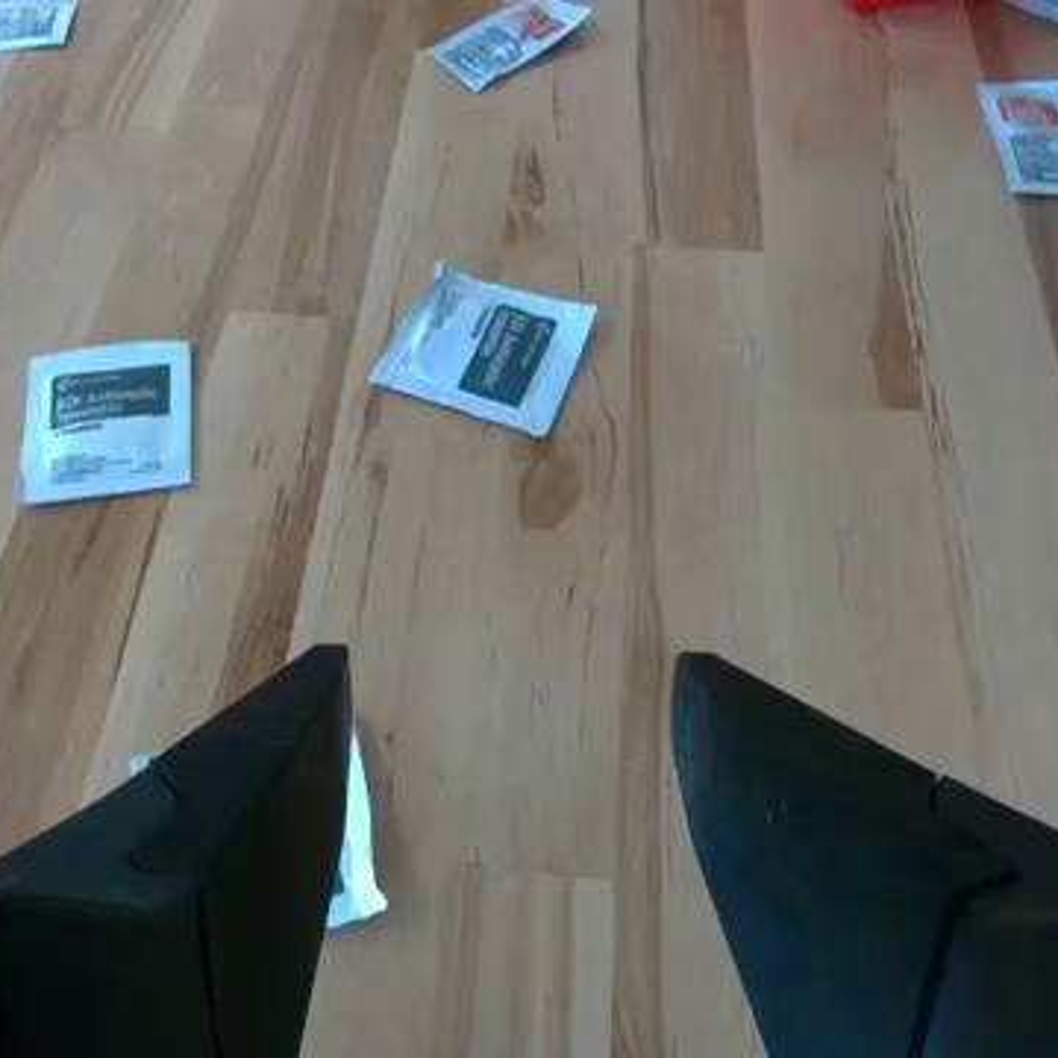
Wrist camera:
camera-to-white packet at pixel 483,351 distance (m) = 0.304
true width of the white packet at pixel 483,351 (m) = 0.058
